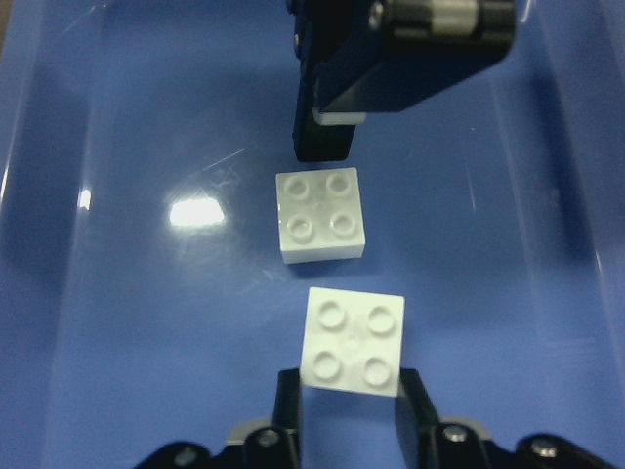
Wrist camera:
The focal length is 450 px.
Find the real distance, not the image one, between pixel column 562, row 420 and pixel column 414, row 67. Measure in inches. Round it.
My estimate is 6 in.
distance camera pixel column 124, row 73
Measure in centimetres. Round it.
About 22 cm from the camera.
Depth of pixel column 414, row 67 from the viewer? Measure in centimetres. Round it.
9 cm, roughly.
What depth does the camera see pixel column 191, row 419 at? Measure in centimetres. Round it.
Its depth is about 17 cm.
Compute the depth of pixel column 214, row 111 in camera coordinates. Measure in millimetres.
Roughly 208 mm from the viewpoint.
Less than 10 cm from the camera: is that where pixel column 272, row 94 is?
no
